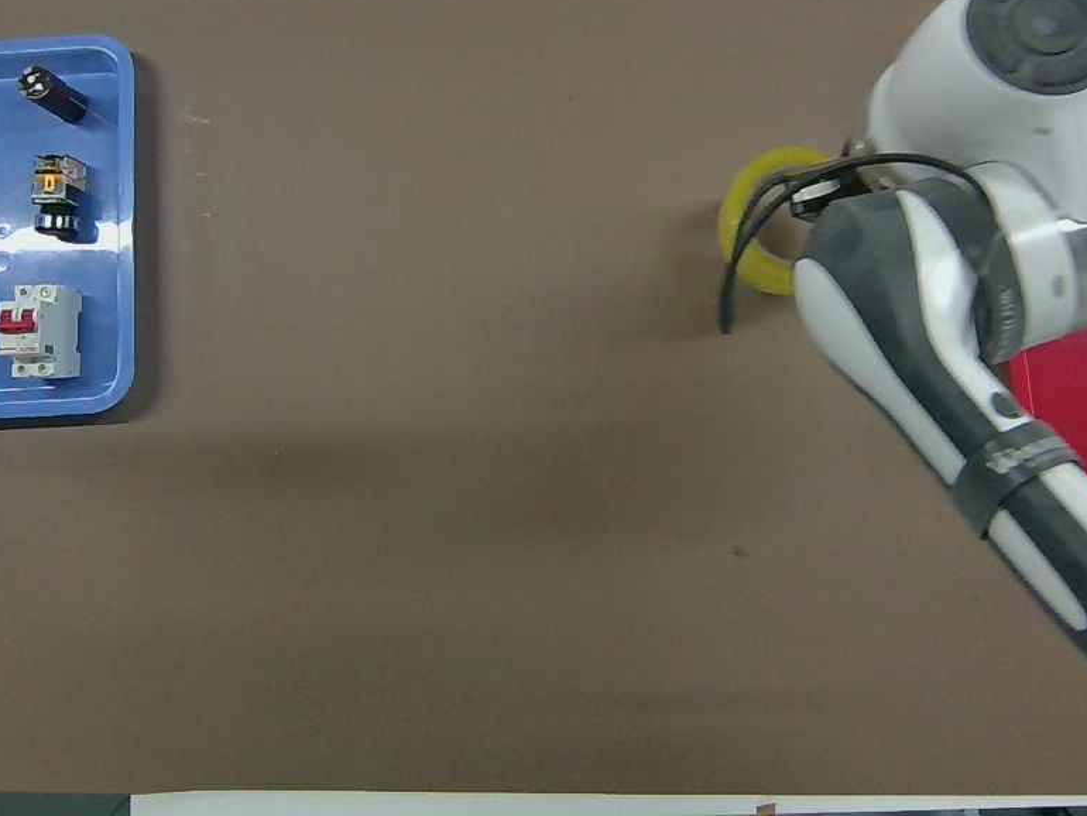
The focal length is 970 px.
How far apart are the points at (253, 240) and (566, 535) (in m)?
0.38
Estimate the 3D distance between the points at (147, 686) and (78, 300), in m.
0.34
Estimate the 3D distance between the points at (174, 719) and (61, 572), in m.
0.16
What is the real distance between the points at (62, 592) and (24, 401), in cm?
16.5
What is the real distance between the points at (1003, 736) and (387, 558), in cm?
54.2
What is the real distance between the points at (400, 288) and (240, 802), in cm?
45.4
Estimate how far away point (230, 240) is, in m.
0.86
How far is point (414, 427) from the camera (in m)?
0.85
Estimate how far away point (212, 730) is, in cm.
81.7
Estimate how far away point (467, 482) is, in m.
0.84
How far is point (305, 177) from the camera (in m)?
0.88
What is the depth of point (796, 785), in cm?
81.5
